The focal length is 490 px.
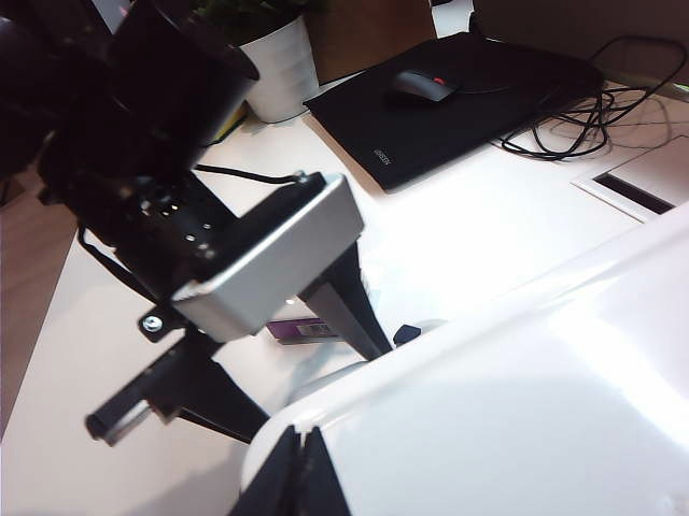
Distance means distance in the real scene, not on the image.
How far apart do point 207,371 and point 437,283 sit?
0.231 metres

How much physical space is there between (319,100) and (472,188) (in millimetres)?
390

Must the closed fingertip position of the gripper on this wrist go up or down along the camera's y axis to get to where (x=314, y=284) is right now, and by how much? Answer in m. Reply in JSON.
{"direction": "up", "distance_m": 0.023}

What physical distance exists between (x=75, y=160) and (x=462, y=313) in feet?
0.884

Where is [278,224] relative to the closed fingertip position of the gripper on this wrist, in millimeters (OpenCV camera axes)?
(-16, -48, 71)

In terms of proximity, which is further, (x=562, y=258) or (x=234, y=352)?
(x=234, y=352)

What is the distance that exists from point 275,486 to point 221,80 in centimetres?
17.9

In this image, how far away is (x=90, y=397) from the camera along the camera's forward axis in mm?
433

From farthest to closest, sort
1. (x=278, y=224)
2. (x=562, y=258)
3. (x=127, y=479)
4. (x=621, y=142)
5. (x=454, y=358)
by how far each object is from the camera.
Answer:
(x=621, y=142) > (x=562, y=258) > (x=127, y=479) > (x=278, y=224) > (x=454, y=358)

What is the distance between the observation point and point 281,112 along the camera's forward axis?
2.765 feet

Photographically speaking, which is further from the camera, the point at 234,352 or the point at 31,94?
the point at 234,352

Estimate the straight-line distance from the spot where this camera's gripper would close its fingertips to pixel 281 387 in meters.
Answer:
0.284

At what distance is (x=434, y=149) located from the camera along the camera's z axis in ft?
1.791

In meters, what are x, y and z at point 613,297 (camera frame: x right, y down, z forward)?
(0.071, 0.011, 0.134)

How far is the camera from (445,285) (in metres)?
0.399

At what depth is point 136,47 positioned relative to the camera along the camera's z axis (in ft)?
0.668

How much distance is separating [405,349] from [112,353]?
1.360 feet

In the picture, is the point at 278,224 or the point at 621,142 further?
the point at 621,142

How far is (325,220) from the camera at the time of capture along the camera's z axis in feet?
0.585

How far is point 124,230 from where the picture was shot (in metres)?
0.227

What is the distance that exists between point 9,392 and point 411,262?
0.412 meters

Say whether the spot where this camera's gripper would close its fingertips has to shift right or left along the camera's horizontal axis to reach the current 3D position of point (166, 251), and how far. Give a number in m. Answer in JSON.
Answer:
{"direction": "left", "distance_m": 0.073}

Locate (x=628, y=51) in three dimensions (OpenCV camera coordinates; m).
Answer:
(0.297, -0.220, 0.525)

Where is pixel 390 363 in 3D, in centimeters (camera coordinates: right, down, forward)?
(1.2, 3.2, 14.4)

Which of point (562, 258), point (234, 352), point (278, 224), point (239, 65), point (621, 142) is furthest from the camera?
point (621, 142)

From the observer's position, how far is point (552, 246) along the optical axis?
1.293ft

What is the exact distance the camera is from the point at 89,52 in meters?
0.211
